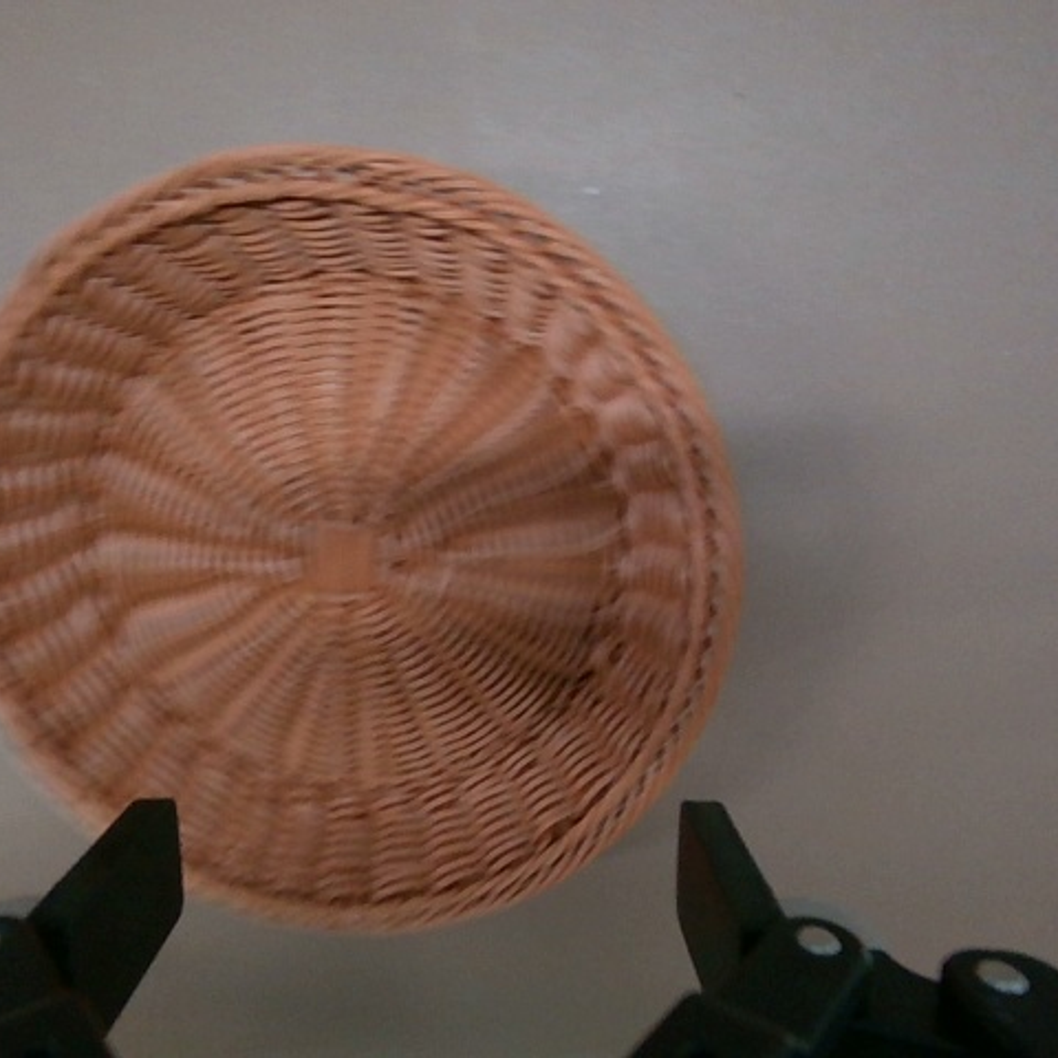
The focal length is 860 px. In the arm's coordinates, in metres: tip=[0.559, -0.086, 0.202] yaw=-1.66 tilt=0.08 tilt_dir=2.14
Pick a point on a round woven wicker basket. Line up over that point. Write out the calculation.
Round woven wicker basket: at (340, 523)
Going straight down, the gripper lands at: (495, 570)
Gap right in the picture ~ -0.063 m
Gap up in the picture ~ 0.019 m
Picture right, in the arm's axes = (cos(yaw), sin(yaw)) = (cos(-1.66), sin(-1.66)) = (-0.089, -0.996)
Picture up, in the arm's axes = (-sin(yaw), cos(yaw)) = (0.996, -0.089)
Move = gap right * picture right + gap up * picture up = -0.063 * (-0.089, -0.996) + 0.019 * (0.996, -0.089) = (0.025, 0.061) m
New position = tip + move = (0.559, -0.086) + (0.025, 0.061) = (0.584, -0.025) m
Distance to move = sqrt(0.025**2 + 0.061**2) = 0.066 m
Lined up before moving (within 0.02 m)? 0.066 >= 0.02, so no
